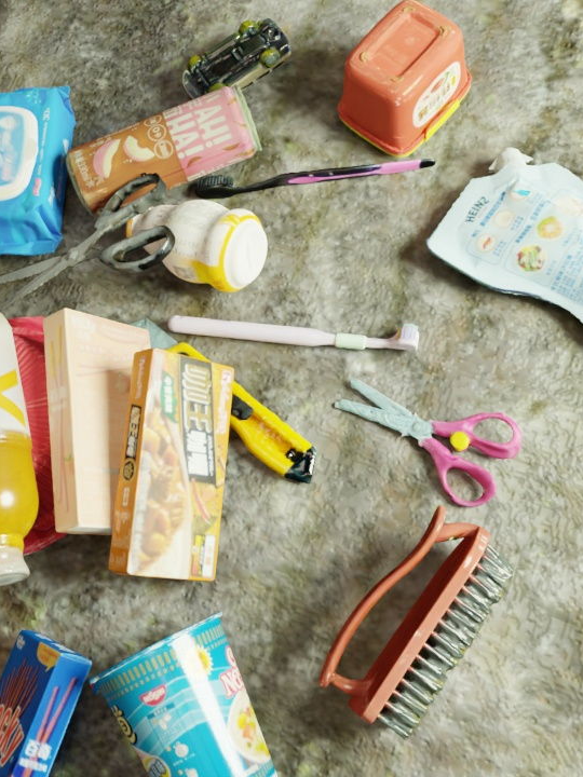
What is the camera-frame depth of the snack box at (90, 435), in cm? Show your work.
Edge pixels: (105, 318), (57, 531)
Actual span parallel to the image plane ~ 15.6 cm
Span in pixels = sqrt((105 - 57)**2 + (531 - 318)**2) = 218 px
Focal length ~ 990 px
Depth = focal length * actual span / span in pixels = 990 * 15.6 / 218 = 70.8 cm
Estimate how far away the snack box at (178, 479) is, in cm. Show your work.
Edge pixels: (180, 354), (159, 578)
Actual span parallel to the image plane ~ 15.6 cm
Span in pixels = sqrt((180 - 159)**2 + (578 - 354)**2) = 225 px
Depth = focal length * actual span / span in pixels = 990 * 15.6 / 225 = 68.6 cm
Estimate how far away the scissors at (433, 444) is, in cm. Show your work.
Edge pixels: (335, 401), (491, 498)
Actual span parallel to the image plane ~ 13.0 cm
Span in pixels = sqrt((491 - 335)**2 + (498 - 401)**2) = 184 px
Depth = focal length * actual span / span in pixels = 990 * 13.0 / 184 = 69.9 cm
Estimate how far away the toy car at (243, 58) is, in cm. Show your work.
Edge pixels: (187, 93), (282, 31)
Actual span parallel to the image plane ~ 9.3 cm
Span in pixels = sqrt((282 - 187)**2 + (93 - 31)**2) = 113 px
Depth = focal length * actual span / span in pixels = 990 * 9.3 / 113 = 81.5 cm
